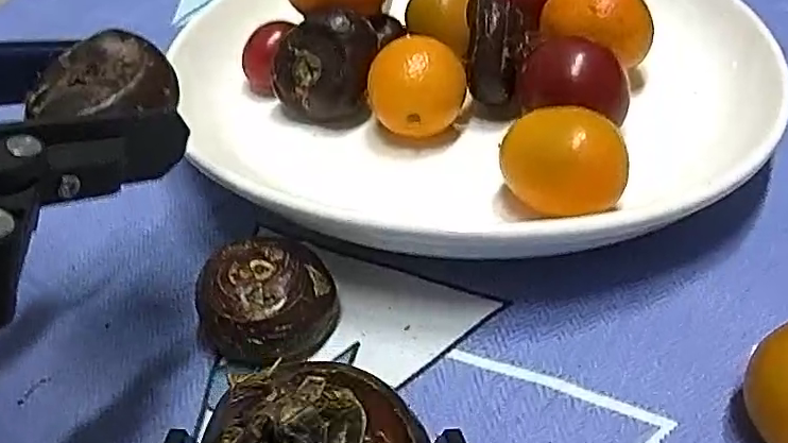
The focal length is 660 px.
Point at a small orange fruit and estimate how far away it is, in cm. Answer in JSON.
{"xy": [416, 83], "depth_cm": 21.7}
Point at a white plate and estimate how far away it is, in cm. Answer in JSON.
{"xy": [712, 106], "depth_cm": 21.5}
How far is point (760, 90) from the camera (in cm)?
19.3
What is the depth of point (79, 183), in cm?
12.6
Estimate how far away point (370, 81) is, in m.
0.225
